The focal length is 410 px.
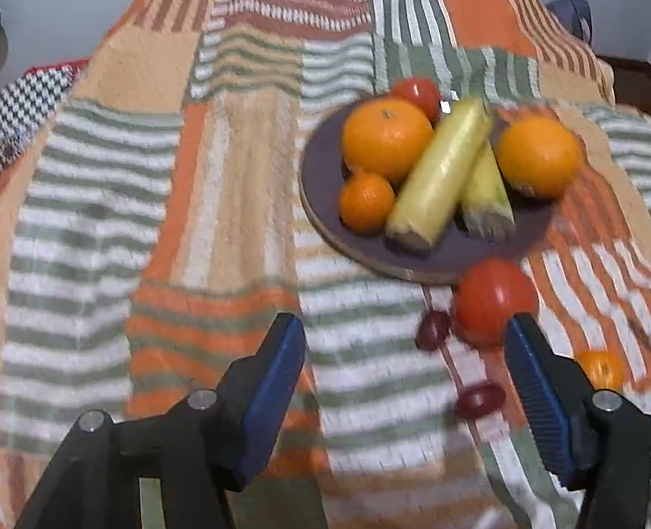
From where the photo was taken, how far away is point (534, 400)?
7.7 centimetres

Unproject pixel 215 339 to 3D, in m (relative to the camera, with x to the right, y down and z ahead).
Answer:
(-0.066, 0.045, 0.232)

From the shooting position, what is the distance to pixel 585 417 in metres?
0.063

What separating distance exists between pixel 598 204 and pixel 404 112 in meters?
0.174

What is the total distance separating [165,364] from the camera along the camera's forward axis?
202 mm

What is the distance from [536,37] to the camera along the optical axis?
1.434 feet

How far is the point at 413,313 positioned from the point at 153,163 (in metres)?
0.240

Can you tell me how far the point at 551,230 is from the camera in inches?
10.17

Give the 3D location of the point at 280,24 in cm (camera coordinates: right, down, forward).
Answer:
(-6.1, -25.8, 38.6)

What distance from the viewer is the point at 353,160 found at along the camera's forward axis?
0.877 ft

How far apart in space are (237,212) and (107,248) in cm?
10.2

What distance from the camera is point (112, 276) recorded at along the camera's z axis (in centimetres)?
25.1

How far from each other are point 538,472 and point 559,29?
2.084 ft

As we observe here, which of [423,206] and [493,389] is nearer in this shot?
[493,389]

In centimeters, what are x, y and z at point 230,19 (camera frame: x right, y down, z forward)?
(-11.6, -25.8, 37.4)

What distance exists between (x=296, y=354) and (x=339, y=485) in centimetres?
10.2

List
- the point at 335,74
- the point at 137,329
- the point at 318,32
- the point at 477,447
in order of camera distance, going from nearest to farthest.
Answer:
the point at 477,447
the point at 137,329
the point at 335,74
the point at 318,32

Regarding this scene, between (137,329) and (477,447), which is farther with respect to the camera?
(137,329)

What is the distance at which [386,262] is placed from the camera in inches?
9.70

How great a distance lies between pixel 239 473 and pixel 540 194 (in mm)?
263

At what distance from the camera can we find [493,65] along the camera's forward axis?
0.393 m

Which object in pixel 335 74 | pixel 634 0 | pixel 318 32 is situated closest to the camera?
pixel 335 74

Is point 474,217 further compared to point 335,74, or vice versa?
point 335,74
